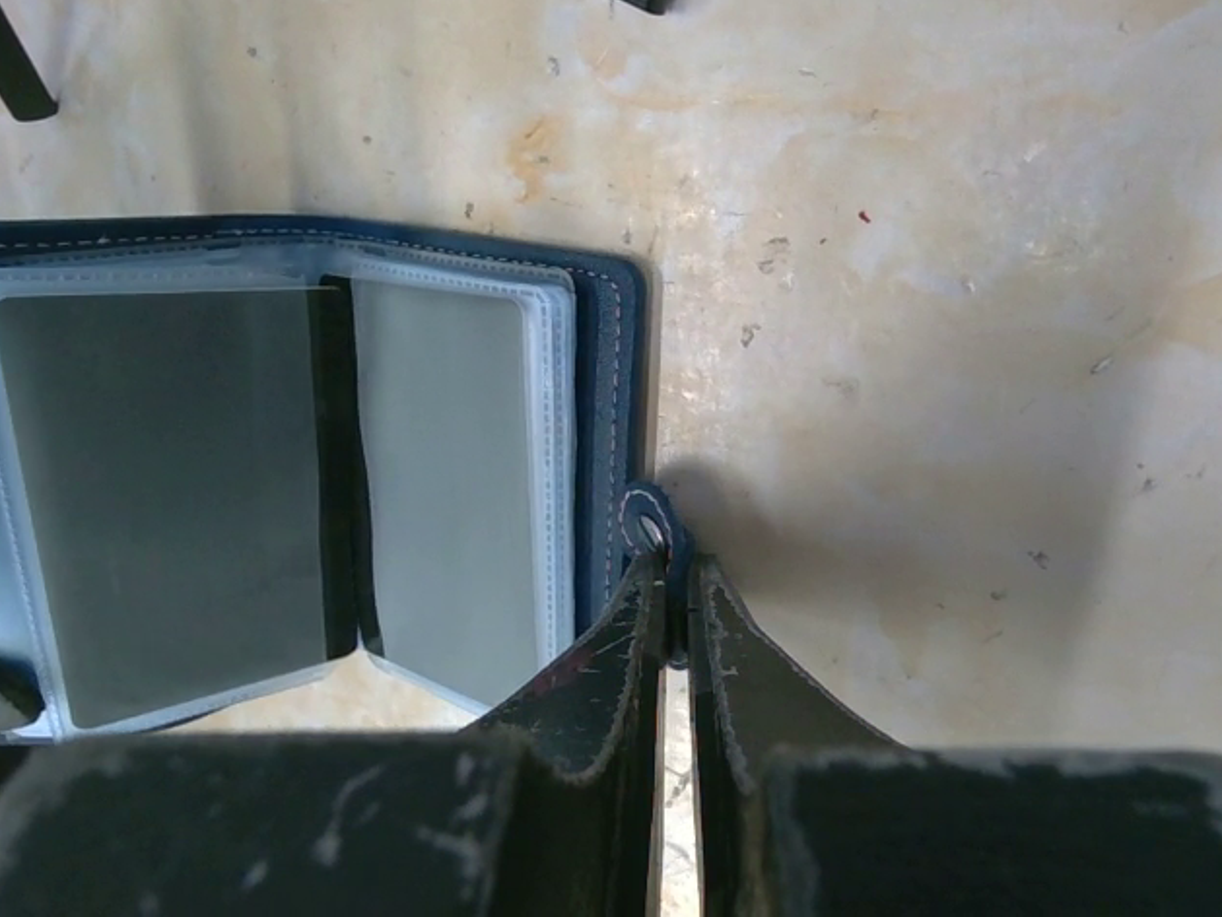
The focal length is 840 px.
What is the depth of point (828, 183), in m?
0.12
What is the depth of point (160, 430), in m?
0.15
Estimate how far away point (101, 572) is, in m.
0.15
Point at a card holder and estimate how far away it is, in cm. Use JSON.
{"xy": [239, 436], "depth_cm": 16.1}
